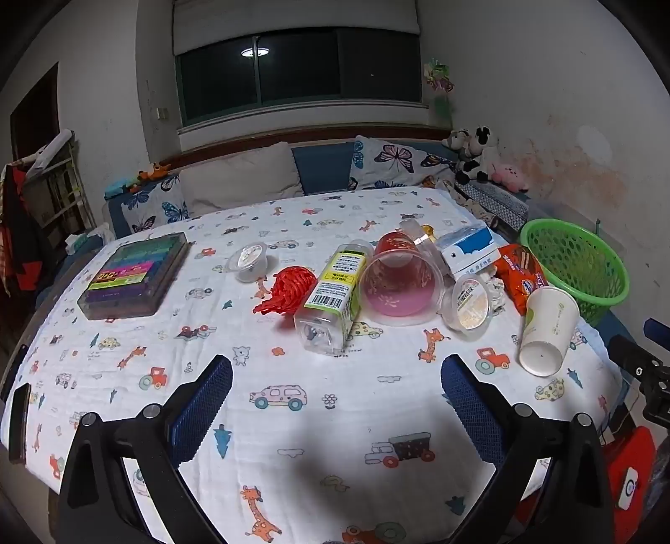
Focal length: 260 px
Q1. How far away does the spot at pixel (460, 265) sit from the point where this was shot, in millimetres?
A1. 260 millimetres

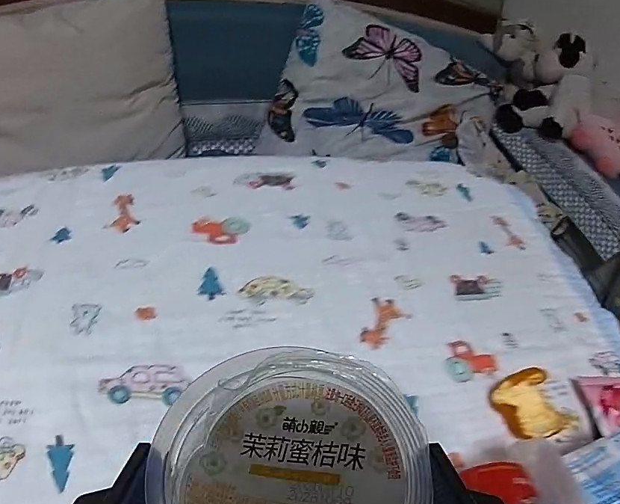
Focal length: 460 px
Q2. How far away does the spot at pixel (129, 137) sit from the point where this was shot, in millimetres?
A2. 902 millimetres

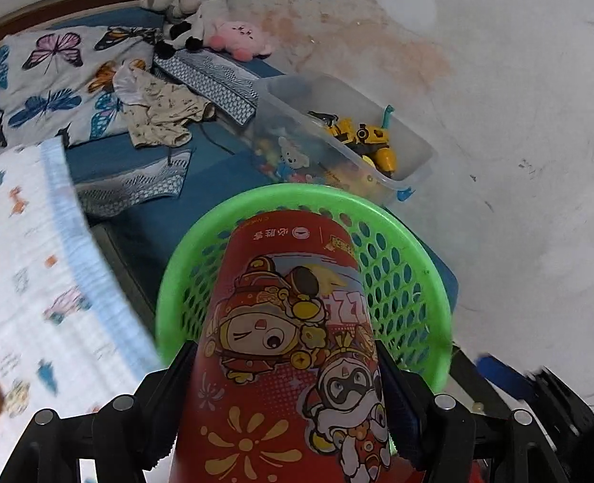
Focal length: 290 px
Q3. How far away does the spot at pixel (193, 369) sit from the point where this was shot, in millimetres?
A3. 81 millimetres

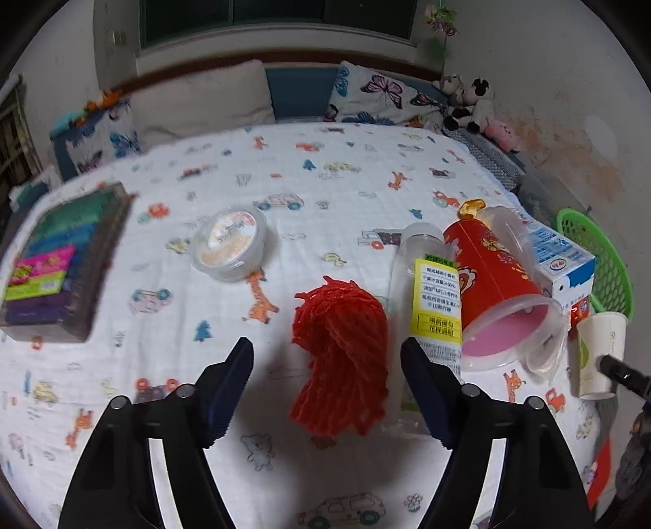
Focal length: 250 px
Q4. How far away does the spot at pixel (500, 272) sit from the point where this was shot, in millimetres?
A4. 137 millimetres

